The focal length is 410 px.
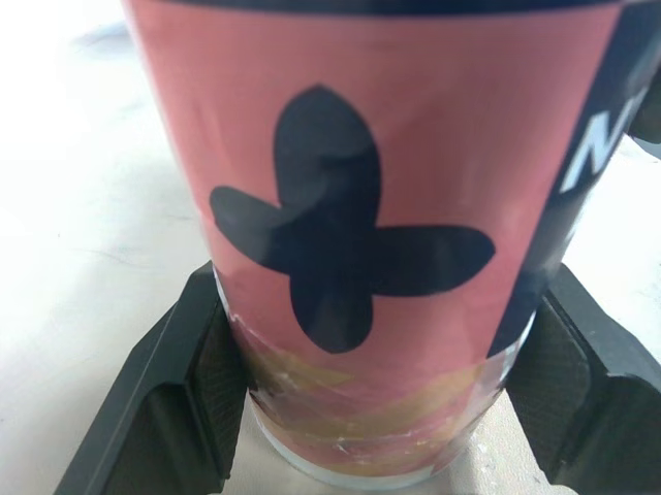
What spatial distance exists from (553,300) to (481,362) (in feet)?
0.053

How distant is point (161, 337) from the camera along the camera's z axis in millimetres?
62

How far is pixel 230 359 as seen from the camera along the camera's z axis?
70mm

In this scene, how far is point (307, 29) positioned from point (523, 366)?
6.4 centimetres

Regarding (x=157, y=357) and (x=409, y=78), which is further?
(x=157, y=357)

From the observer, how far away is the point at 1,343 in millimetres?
115

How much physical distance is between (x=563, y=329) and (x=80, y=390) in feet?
0.358

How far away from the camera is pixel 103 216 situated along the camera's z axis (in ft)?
0.535

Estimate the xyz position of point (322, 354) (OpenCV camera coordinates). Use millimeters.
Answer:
(-1, 15, 57)

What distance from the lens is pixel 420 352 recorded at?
55mm

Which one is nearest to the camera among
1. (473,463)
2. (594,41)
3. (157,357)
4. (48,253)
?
(594,41)

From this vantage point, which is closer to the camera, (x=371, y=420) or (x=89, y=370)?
(x=371, y=420)

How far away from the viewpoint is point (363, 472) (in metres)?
0.076

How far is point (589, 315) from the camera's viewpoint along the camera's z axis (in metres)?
0.062

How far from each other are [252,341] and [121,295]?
83mm

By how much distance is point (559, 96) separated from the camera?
0.134 ft

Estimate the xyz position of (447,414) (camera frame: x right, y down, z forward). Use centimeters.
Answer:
(1.9, 2.7, 6.5)

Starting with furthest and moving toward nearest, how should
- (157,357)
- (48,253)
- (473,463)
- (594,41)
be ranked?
(48,253), (473,463), (157,357), (594,41)

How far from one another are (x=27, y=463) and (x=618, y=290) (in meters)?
0.159

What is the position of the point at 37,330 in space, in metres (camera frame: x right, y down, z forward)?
(-0.087, 0.024, 0.118)

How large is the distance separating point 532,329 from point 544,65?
0.147ft

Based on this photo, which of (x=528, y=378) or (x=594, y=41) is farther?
(x=528, y=378)

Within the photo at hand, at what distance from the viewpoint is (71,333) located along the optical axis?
116 millimetres
